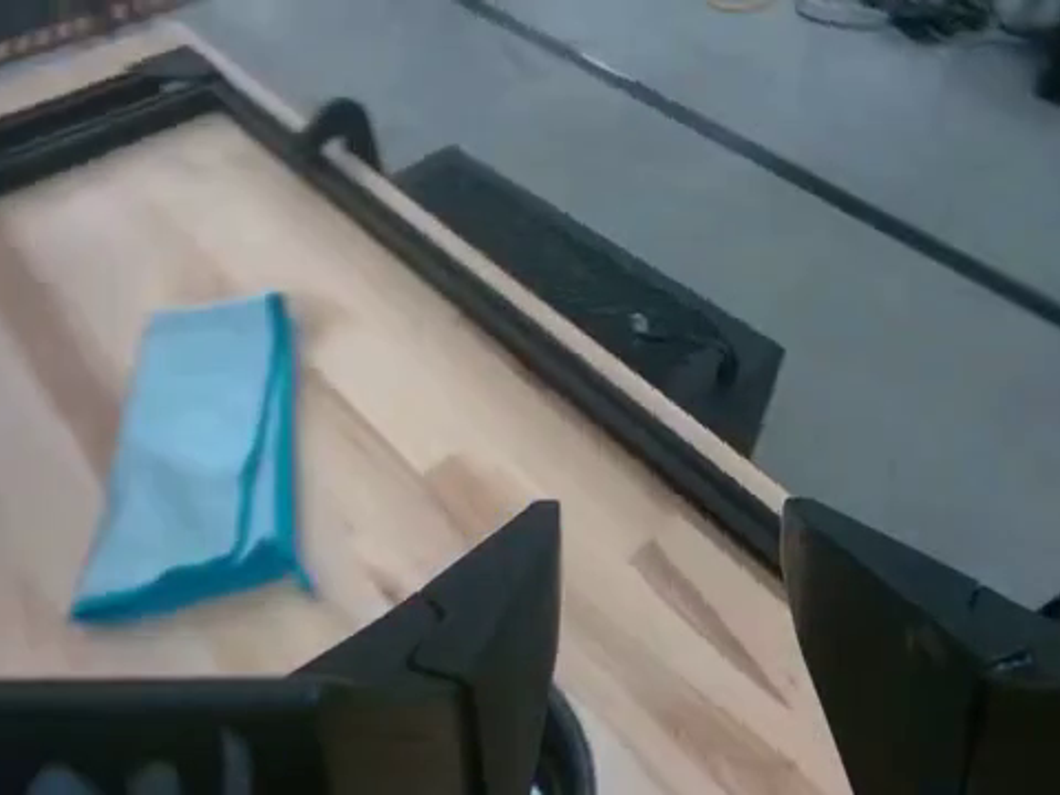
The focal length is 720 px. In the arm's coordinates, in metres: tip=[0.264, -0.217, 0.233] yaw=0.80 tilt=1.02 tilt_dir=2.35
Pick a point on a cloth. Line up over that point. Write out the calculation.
Cloth: pixel (195, 533)
Where the gripper would land: below the image
Offset right in the image ≈ -0.212 m
Offset up in the image ≈ 0.118 m
Image right, in the arm's axes = (cos(yaw), sin(yaw)) = (cos(0.80), sin(0.80)) = (0.697, 0.717)
Image up, in the arm's axes = (-sin(yaw), cos(yaw)) = (-0.717, 0.697)
Move = offset right × image right + offset up × image up = -0.212 × (0.697, 0.717) + 0.118 × (-0.717, 0.697) = (-0.232, -0.070) m
New position = tip + move = (0.264, -0.217) + (-0.232, -0.070) = (0.032, -0.287) m
Distance to move = √((-0.232)² + (-0.070)²) = 0.242 m
Lined up to begin with (within 0.02 m)? 0.242 ≥ 0.02, so no
